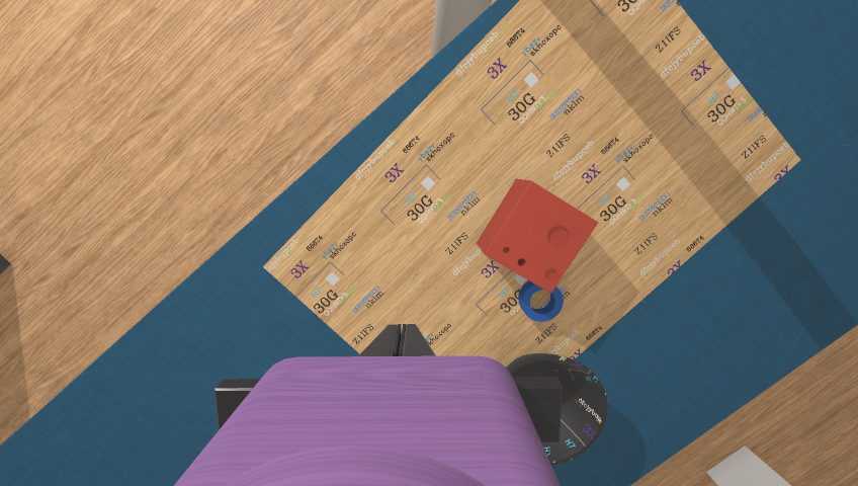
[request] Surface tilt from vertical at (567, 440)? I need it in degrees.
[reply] 22
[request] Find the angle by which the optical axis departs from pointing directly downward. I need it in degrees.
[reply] 11
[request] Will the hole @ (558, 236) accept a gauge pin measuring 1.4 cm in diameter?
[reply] yes
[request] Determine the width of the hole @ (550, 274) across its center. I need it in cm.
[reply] 1.3
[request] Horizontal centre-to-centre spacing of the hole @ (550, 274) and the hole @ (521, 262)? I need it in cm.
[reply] 3.6
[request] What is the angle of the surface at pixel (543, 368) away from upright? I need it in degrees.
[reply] 90
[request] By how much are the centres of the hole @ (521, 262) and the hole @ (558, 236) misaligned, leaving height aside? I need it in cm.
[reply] 4.8
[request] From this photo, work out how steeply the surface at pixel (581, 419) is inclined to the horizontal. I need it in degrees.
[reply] 66
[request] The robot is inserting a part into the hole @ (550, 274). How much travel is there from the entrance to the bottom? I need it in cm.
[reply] 0.3
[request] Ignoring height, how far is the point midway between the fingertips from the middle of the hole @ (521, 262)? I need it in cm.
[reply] 12.4
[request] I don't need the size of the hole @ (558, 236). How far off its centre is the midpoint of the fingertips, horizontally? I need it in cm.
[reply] 15.7
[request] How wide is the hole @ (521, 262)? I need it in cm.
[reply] 0.9
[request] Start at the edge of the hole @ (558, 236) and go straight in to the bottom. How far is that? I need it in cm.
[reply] 0.3
